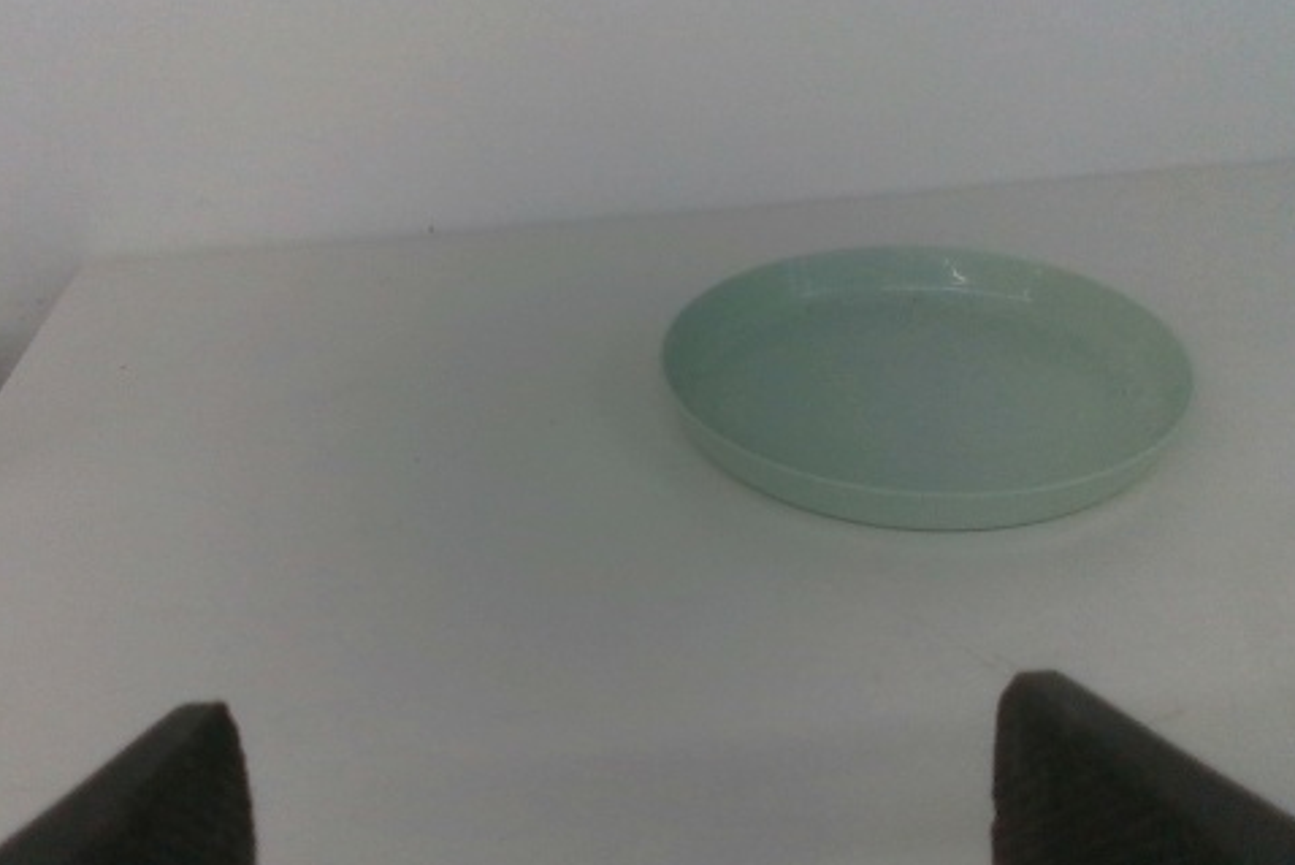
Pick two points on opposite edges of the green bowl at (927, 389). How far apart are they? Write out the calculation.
True size: about 18.4 cm
Opposite edges: (670, 387), (1190, 387)
Size in the image = 1190 - 670 = 520 px
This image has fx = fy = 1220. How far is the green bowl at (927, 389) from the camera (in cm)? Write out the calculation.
Distance from the camera = focal length * true size / size in the image = 1220 * 18.4 / 520 = 43.2 cm
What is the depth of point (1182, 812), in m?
0.087
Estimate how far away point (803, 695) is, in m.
0.333
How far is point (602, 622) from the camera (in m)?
0.365
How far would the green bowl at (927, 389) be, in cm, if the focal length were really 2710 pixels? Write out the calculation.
Distance from the camera = focal length * true size / size in the image = 2710 * 18.4 / 520 = 95.9 cm
